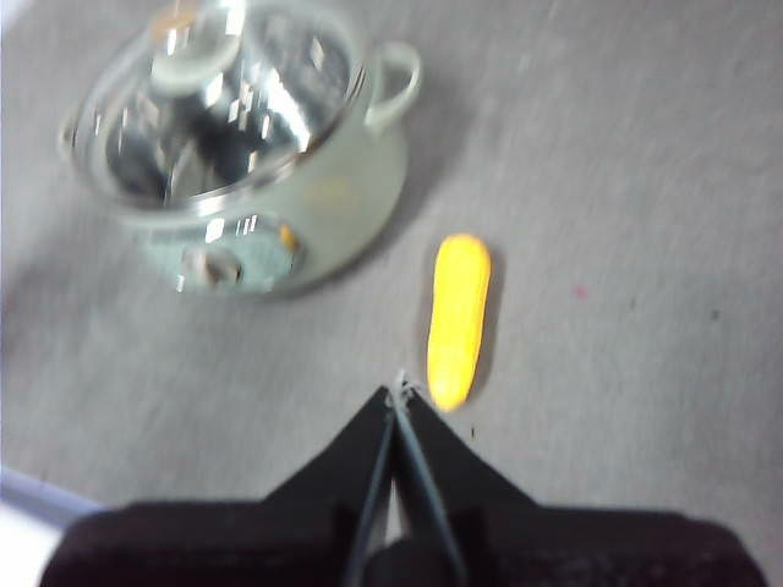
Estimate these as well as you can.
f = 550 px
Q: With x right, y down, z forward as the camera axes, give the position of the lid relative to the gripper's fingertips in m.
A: -0.112, -0.190, 0.341
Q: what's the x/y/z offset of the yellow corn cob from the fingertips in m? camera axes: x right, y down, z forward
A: 0.046, -0.047, 0.275
